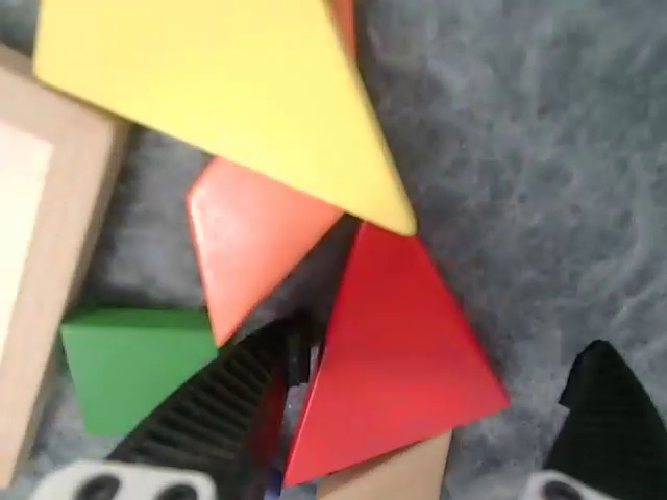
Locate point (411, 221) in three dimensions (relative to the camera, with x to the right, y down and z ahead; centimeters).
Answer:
(1.4, -0.4, 7.9)

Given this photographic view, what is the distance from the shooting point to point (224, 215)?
0.09m

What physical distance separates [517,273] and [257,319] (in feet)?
0.20

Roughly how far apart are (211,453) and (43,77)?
6.9 cm

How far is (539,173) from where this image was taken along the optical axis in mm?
96

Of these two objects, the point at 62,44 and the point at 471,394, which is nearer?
the point at 62,44

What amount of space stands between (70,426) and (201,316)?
0.203ft

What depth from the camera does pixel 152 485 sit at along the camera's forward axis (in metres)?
0.07

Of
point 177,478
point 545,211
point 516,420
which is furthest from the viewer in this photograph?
point 516,420

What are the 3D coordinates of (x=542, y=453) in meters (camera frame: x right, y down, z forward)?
(0.059, 0.058, 0.132)

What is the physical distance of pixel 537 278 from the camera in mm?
107

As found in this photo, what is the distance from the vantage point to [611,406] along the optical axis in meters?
0.09

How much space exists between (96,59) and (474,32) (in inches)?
2.54

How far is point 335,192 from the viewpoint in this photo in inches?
3.08

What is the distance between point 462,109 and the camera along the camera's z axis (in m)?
0.09

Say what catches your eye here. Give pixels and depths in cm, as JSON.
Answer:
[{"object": "yellow triangle", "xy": [229, 93], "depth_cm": 7.5}, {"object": "red triangle", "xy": [391, 343], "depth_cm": 10.9}]

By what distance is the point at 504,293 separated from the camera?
10.9cm

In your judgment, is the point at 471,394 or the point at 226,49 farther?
the point at 471,394
